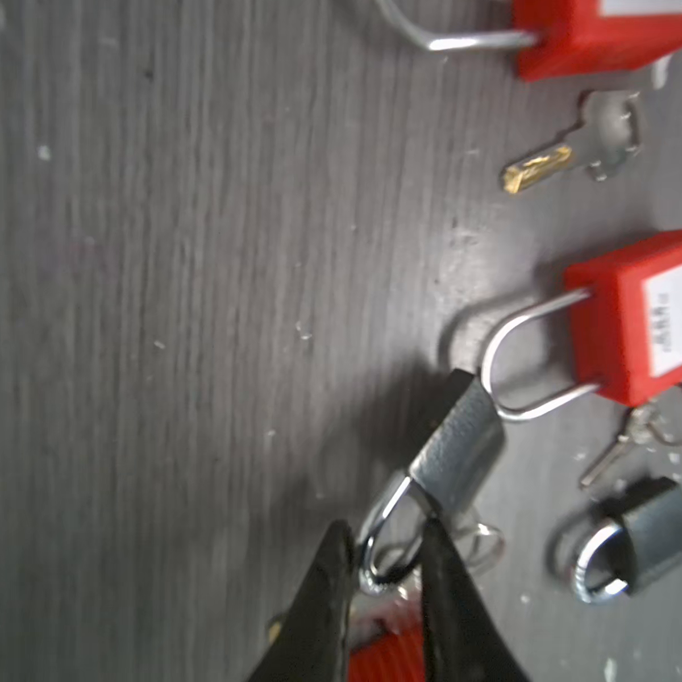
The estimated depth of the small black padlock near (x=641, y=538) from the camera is five inches.
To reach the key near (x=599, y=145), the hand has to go right.
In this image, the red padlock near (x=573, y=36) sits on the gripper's right.
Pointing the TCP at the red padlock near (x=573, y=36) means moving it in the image up.
